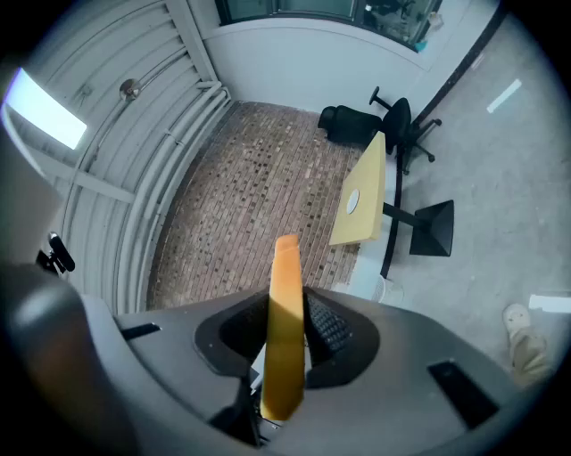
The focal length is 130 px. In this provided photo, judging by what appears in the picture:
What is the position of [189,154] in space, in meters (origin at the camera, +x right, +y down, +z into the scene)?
(-1.281, -0.924, 1.422)

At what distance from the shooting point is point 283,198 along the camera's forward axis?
1339 millimetres

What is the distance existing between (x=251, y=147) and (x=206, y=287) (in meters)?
1.673

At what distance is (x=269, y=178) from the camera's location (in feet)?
4.529

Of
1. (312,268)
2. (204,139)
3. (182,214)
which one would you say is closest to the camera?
(312,268)

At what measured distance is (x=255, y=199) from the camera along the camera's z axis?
134.9 cm

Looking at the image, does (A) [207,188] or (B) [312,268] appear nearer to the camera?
(B) [312,268]

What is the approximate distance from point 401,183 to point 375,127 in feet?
2.267

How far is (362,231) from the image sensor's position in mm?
542

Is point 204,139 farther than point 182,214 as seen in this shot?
Yes

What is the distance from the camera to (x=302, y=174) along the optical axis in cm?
137.3

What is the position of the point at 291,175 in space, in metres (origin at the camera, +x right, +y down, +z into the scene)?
(0.046, -0.529, 1.377)

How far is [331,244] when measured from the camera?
98.4 centimetres

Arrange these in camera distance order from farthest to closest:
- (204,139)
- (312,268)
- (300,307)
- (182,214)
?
(204,139) → (182,214) → (312,268) → (300,307)

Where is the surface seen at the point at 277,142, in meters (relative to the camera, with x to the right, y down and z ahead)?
(-0.119, -0.975, 1.454)

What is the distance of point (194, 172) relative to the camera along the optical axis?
1.454 m

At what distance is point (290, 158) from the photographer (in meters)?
1.410

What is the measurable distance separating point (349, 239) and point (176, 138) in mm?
1975

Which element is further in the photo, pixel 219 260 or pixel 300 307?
pixel 219 260

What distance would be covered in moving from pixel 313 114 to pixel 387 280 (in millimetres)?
2105

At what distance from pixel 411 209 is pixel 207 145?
99.47 inches

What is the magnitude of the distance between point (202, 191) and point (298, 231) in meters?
1.193

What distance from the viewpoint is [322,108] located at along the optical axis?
4.620 feet
